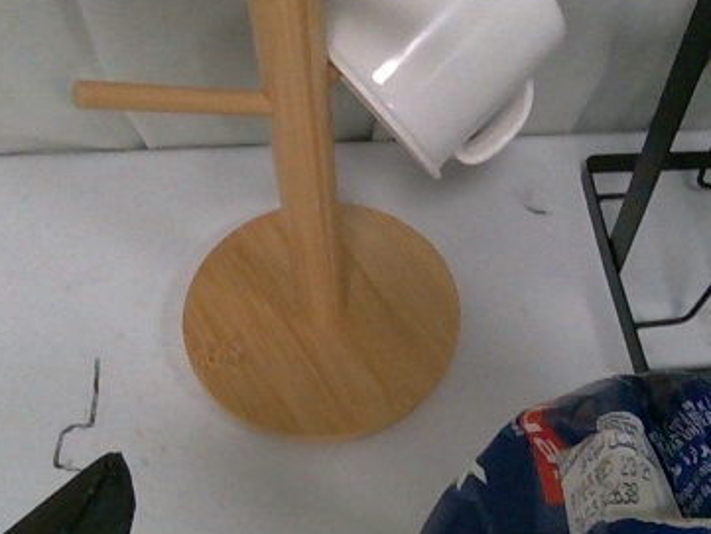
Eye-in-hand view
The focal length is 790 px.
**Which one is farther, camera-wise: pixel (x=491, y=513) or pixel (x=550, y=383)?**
pixel (x=550, y=383)

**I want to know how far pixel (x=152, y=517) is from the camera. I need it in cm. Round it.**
about 32 centimetres

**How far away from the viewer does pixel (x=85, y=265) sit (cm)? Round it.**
about 40 centimetres

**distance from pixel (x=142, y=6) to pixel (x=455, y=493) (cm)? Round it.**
about 24 centimetres

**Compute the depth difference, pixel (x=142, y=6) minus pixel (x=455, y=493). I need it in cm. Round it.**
about 14 centimetres

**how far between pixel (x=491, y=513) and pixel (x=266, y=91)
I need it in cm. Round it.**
about 14 centimetres

